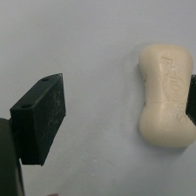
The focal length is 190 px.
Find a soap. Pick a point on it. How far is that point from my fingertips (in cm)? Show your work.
Where the fingertips would meet: pixel (122, 83), depth ≈ 10.8 cm
Soap: pixel (165, 95), depth ≈ 15.5 cm
Ahead = object depth − fingertip depth = 15.5 − 10.8 = 4.7 cm
Right of the fingertips ≈ 3.7 cm
Down from the fingertips ≈ 0.8 cm
Total distance = √(ahead² + right² + down²) = √(4.7² + 3.7² + 0.8²) = 6.0 cm
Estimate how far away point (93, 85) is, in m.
0.184
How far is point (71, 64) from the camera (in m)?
0.188
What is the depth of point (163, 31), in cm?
20.8
